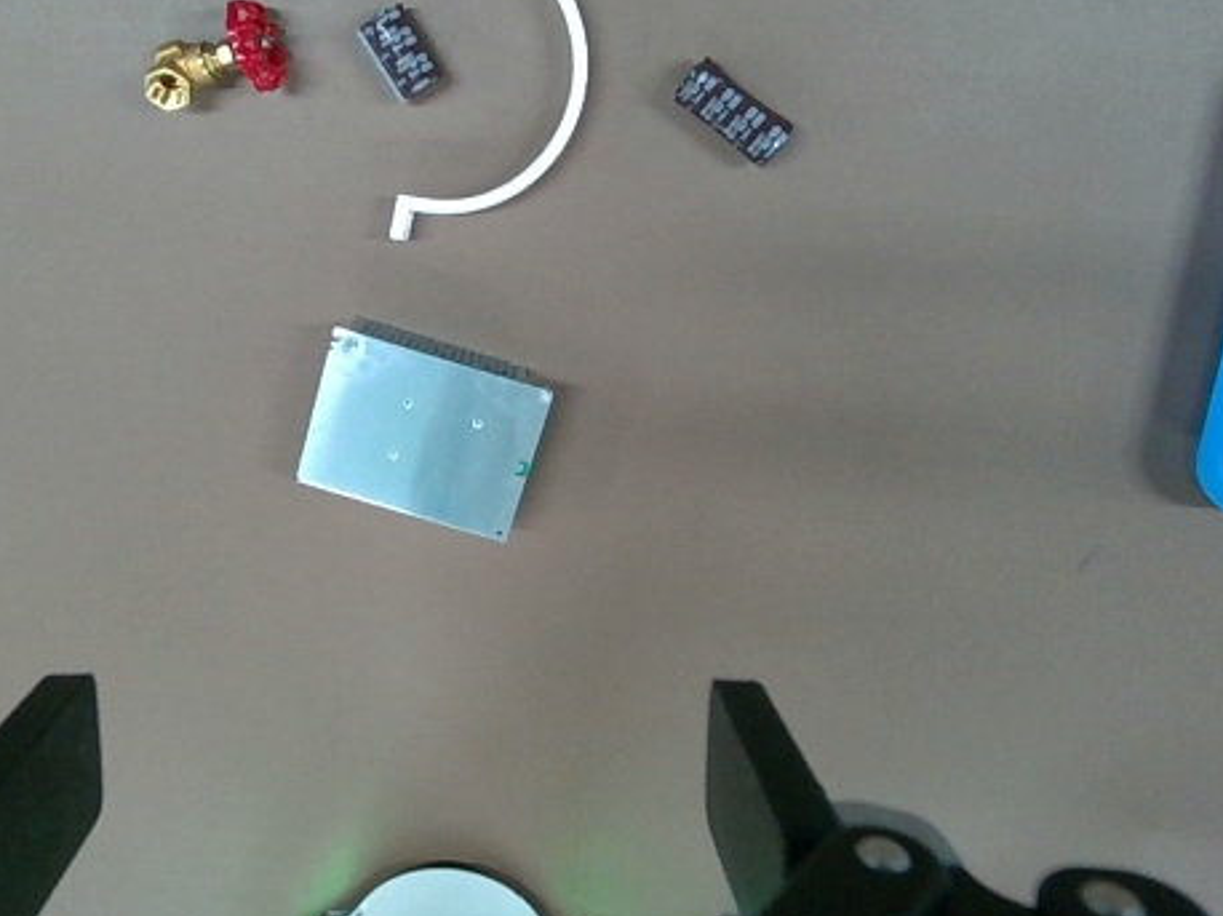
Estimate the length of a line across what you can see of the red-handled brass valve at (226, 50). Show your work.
Real size: about 7.6 cm
Edge pixels: (151, 66), (284, 38)
Apparent size = sqrt((284 - 151)^2 + (66 - 38)^2) = 136 px
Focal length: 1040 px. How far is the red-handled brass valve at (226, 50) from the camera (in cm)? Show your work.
Distance = focal length * real size / apparent size = 1040 * 7.6 / 136 = 58.1 cm
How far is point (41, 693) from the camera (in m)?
0.146
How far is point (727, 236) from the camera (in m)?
0.597
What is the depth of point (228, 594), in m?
0.674
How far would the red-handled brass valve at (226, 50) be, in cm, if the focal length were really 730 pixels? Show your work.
Distance = focal length * real size / apparent size = 730 * 7.6 / 136 = 40.8 cm
